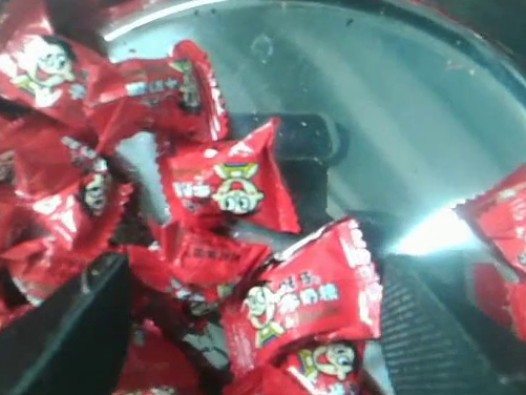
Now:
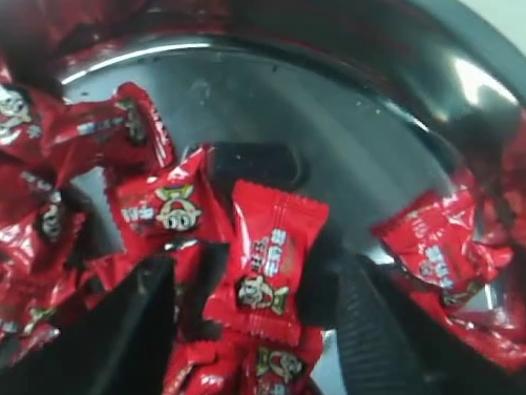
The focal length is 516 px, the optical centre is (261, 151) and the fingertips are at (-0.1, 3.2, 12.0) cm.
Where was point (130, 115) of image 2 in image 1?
[186, 77]
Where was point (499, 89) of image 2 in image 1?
out of view
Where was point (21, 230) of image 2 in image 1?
[62, 202]
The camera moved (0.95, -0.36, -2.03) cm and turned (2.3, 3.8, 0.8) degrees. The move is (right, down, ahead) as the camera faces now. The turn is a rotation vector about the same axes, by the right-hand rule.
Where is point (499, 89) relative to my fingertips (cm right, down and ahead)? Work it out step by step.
Same point in image 1: out of view, so can't triangulate
Estimated depth ~ 13.7 cm
Right of the camera = (x - centre x) * depth / focal length = (499 - 261) * 13.7 / 516 = 6.3 cm
Down from the camera = (y - centre y) * depth / focal length = (89 - 151) * 13.7 / 516 = -1.6 cm
From the fingertips = (right, down, depth) - fingertips = (6.3, -1.6, 13.7) - (-0.1, 3.2, 12.0) = (6.4, -4.8, 1.7) cm
Is that point where the fingertips would close? no
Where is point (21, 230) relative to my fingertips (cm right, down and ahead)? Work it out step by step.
Same point in image 1: (62, 202)
Lens distortion: small
Without the rotation = (62, 202) rotated by (-2.3, -3.8, -0.8) degrees = (21, 228)
Parallax in y = 228 - 230 = -2 px, too small to triangulate
Estimated depth ~ 14.4 cm
Right of the camera = (x - centre x) * depth / focal length = (21 - 261) * 14.4 / 516 = -6.7 cm
Down from the camera = (y - centre y) * depth / focal length = (230 - 151) * 14.4 / 516 = 2.2 cm
From the fingertips = (right, down, depth) - fingertips = (-6.7, 2.2, 14.4) - (-0.1, 3.2, 12.0) = (-6.6, -1.0, 2.4) cm
Is that point where the fingertips would close? no
